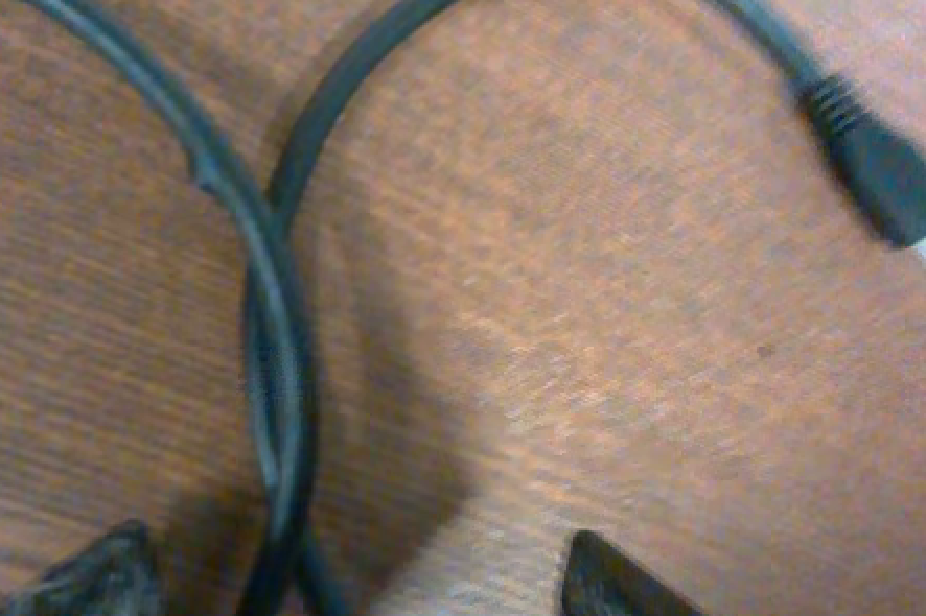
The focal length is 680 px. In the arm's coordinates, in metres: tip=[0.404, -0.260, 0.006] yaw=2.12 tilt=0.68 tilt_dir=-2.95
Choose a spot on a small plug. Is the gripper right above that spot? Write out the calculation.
Small plug: at (901, 195)
Going straight down, the gripper lands at: (337, 545)
Error right in the picture ≈ 0.121 m
Error up in the picture ≈ 0.070 m
Picture right, in the arm's axes = (cos(yaw), sin(yaw)) = (cos(2.12), sin(2.12)) = (-0.522, 0.853)
Picture up, in the arm's axes = (-sin(yaw), cos(yaw)) = (-0.853, -0.522)
Move = error right × picture right + error up × picture up = 0.121 × (-0.522, 0.853) + 0.070 × (-0.853, -0.522) = (-0.123, 0.067) m
Target = tip + move = (0.404, -0.260) + (-0.123, 0.067) = (0.281, -0.193) m
Length of the move = √((-0.123)² + 0.067²) = 0.140 m
Lined up (within 0.02 m)? 0.140 ≥ 0.02, so no
